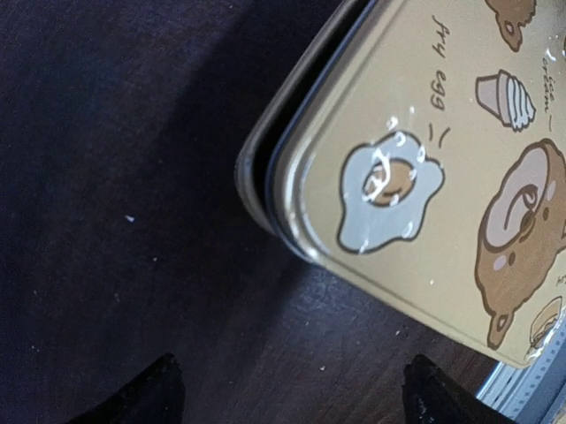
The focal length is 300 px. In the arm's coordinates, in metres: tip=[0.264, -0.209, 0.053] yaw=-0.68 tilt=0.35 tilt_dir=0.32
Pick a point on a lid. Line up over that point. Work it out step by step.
Lid: pixel (419, 180)
Where the gripper would land: (274, 316)
Error right in the picture ~ 0.030 m
Error up in the picture ~ 0.066 m
Picture right, in the arm's axes = (cos(yaw), sin(yaw)) = (cos(-0.68), sin(-0.68)) = (0.778, -0.629)
Picture up, in the arm's axes = (-sin(yaw), cos(yaw)) = (0.629, 0.778)
Move = error right * picture right + error up * picture up = 0.030 * (0.778, -0.629) + 0.066 * (0.629, 0.778) = (0.065, 0.032) m
Target = tip + move = (0.264, -0.209) + (0.065, 0.032) = (0.329, -0.177) m
Distance to move = sqrt(0.065**2 + 0.032**2) = 0.072 m
Already lined up (within 0.02 m)? 0.072 >= 0.02, so no
